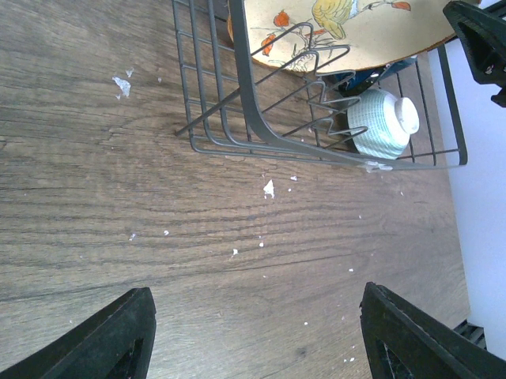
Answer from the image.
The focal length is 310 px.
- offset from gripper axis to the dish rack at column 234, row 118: left by 0.022 metres, up by 0.009 metres
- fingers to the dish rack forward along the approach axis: 0.234 metres
